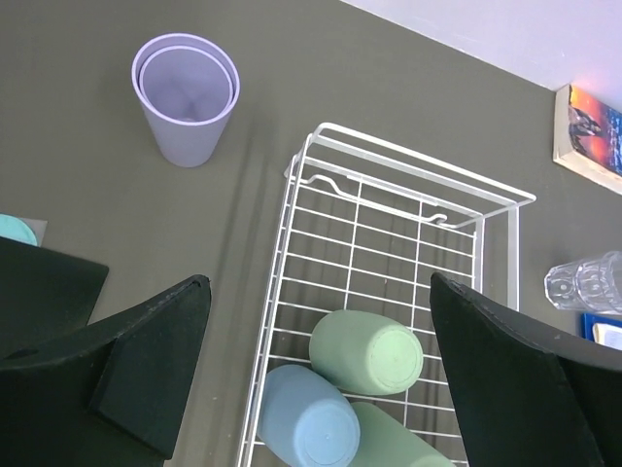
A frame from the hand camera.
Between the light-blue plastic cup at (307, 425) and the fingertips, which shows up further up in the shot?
the fingertips

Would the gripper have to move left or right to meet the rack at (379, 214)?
right

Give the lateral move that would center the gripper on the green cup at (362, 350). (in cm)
right: 3 centimetres

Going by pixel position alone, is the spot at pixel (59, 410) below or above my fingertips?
below

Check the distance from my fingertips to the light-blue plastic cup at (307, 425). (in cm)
~17 centimetres

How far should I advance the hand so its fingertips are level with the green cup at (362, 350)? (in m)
~0.04 metres

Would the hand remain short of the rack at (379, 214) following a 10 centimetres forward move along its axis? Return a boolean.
true

